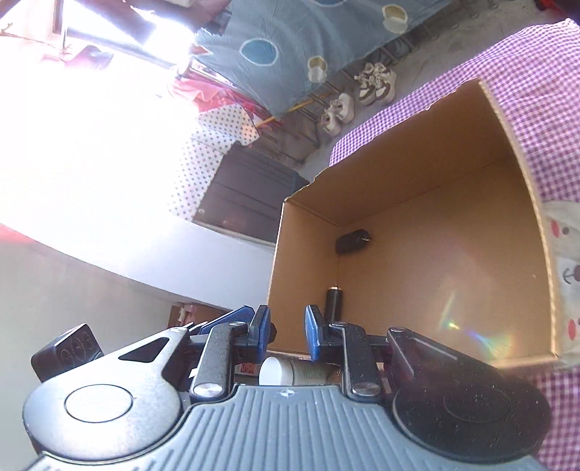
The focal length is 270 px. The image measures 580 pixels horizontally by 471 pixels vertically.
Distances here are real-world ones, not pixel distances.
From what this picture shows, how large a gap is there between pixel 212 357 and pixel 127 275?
0.916 m

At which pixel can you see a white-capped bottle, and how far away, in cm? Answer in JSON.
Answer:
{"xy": [286, 373], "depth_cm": 27.3}

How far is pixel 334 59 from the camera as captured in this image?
3.960 ft

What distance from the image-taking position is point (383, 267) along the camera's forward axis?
0.333 m

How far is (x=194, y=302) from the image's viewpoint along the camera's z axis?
3.478 feet

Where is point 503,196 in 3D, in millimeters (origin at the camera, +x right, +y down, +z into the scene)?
(222, -52, 211)

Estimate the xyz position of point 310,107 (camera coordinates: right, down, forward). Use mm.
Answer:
(149, -919, 1615)

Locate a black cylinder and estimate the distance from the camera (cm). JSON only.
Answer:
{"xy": [334, 303], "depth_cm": 36.6}

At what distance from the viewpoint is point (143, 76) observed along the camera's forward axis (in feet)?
5.065

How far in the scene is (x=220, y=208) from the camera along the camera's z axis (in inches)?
44.89

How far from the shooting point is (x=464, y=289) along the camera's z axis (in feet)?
0.752

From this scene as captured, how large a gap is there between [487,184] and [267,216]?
3.588 feet

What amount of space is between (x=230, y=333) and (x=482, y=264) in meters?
0.249

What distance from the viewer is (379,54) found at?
44.34 inches

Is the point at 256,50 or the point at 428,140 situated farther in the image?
the point at 256,50

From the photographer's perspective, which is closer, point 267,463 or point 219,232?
point 267,463

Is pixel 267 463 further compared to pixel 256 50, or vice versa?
pixel 256 50

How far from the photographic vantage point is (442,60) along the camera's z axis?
874mm

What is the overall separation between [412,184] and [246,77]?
152.5 cm
